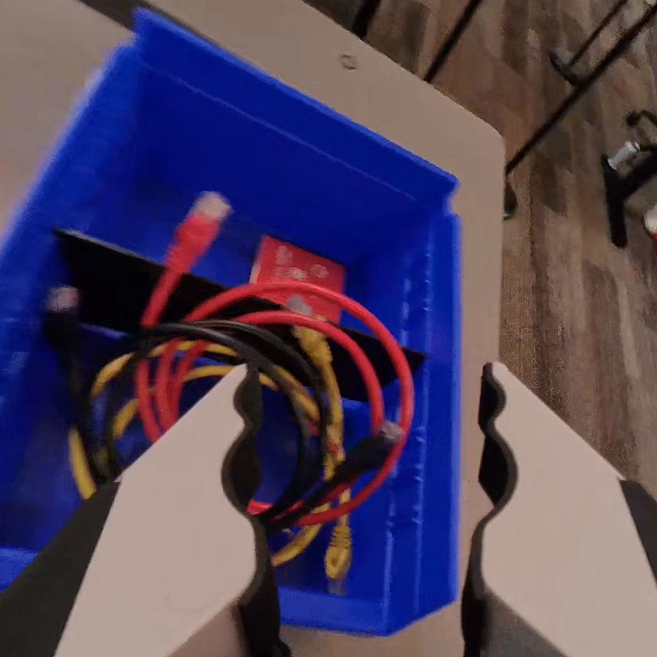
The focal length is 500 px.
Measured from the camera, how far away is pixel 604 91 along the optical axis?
286.8cm

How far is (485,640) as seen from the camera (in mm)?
66

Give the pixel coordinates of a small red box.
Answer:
(298, 270)

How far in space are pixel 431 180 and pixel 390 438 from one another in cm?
20.1

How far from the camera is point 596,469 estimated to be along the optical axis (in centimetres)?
8.6

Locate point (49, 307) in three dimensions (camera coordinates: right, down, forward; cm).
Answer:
(-12.8, -0.6, 25.5)

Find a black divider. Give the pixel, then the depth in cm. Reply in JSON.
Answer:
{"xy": [108, 270], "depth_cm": 27.0}

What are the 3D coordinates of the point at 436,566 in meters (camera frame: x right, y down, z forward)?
(0.052, 0.113, 0.218)

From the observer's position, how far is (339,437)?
28.5 cm

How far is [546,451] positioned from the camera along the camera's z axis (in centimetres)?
9.2

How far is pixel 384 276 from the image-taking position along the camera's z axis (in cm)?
39.9

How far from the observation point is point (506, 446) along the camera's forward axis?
94 mm

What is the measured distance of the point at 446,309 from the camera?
307 millimetres
